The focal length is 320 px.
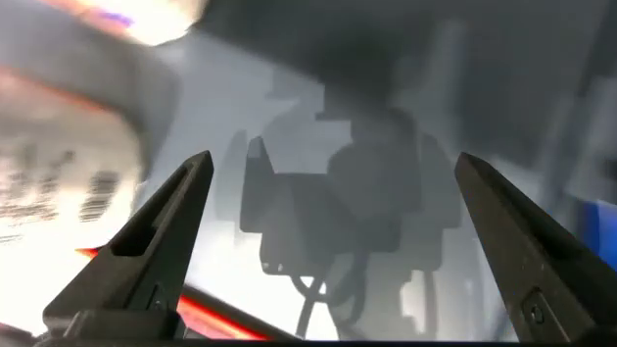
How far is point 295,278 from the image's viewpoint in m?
0.18

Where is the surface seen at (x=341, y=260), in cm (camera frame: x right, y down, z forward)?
(1.8, 4.8, 17.8)

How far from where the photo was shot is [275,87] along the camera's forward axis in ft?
0.63

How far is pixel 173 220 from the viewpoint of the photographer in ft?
0.30

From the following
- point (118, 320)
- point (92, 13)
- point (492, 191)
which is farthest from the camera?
point (92, 13)

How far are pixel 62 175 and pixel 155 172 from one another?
64 millimetres

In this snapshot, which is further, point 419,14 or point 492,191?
point 419,14

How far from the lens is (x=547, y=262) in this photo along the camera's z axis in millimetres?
76

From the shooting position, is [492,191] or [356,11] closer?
[492,191]

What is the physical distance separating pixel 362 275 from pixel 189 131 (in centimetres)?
13.1

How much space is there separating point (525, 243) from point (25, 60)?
287mm

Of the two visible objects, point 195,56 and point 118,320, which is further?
point 195,56

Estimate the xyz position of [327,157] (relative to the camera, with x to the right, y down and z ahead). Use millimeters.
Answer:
(11, -9, 185)

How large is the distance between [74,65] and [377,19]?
0.19 meters

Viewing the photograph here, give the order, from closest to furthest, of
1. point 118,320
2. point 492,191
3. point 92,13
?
point 118,320, point 492,191, point 92,13

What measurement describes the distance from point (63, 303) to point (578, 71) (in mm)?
246

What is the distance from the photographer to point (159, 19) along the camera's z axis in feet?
0.58

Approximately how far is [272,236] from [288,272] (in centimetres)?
2.2

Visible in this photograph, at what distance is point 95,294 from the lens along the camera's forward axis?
0.225ft

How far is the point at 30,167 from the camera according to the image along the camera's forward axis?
0.12 meters

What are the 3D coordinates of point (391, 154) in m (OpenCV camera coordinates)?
(0.047, -0.011, 0.183)

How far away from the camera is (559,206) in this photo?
0.17m

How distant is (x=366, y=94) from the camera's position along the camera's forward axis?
0.617 feet
